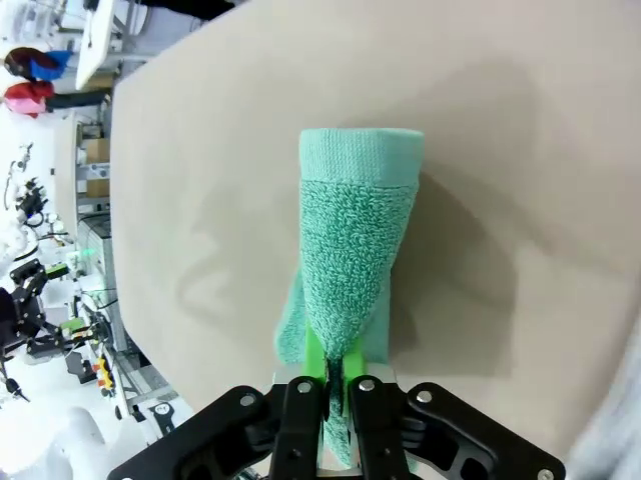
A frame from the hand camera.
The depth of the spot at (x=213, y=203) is 409 mm.
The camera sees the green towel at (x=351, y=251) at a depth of 123 mm.
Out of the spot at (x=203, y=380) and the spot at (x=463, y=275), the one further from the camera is the spot at (x=203, y=380).
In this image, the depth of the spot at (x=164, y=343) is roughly 602 mm.
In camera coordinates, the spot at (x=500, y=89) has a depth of 181 mm.
